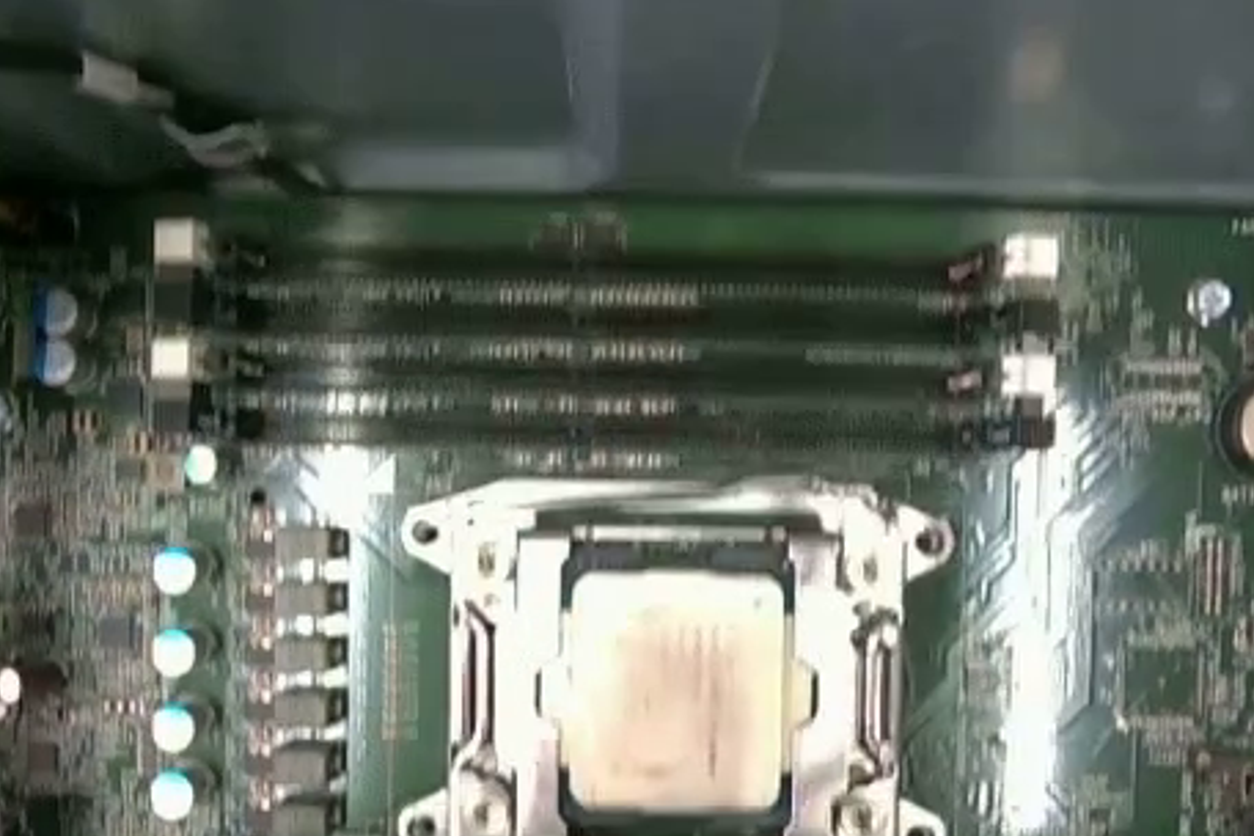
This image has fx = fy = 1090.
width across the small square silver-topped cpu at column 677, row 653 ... 0.04 m.
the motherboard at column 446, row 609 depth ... 0.21 m.
